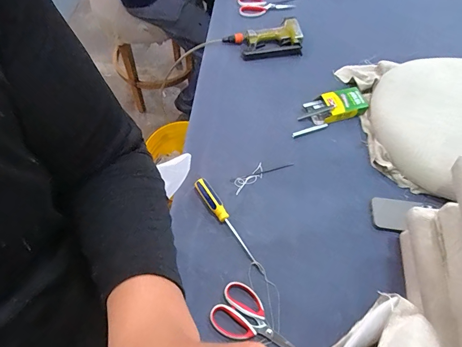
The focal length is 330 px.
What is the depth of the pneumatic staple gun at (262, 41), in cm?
103.6
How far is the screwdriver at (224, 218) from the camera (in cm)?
75.0
